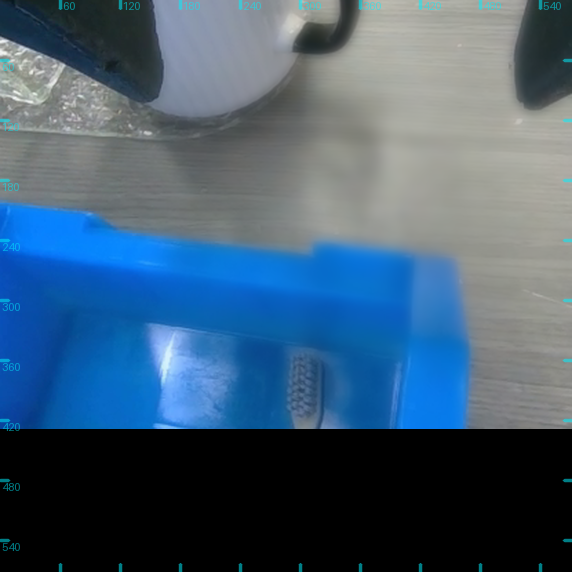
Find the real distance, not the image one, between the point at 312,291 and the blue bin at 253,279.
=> 1.7 centimeters
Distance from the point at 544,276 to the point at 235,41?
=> 14.1 centimeters
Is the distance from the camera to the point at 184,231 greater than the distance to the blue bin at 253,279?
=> yes
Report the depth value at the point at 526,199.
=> 22.5 centimeters
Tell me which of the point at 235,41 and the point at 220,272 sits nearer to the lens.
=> the point at 220,272
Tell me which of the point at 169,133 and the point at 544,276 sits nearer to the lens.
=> the point at 544,276
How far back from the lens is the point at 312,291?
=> 16.8 centimeters
